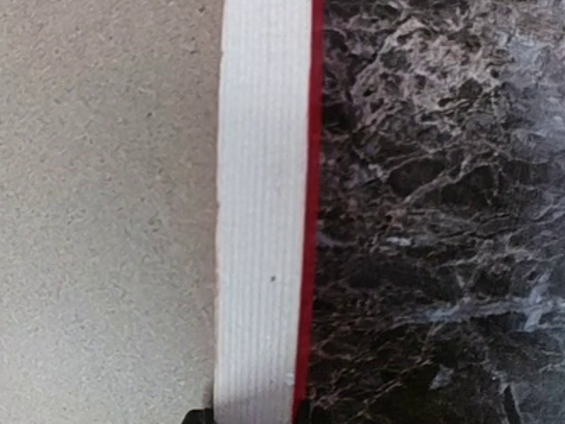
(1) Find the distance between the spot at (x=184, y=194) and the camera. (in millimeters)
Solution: 93 millimeters.
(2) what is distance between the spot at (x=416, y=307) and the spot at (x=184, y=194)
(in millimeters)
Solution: 54 millimeters.
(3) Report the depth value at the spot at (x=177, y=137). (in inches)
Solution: 3.6 inches.
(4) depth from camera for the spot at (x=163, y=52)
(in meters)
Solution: 0.091 meters.
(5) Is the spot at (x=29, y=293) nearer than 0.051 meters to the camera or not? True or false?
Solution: False.
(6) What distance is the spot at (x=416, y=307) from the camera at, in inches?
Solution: 3.9 inches.
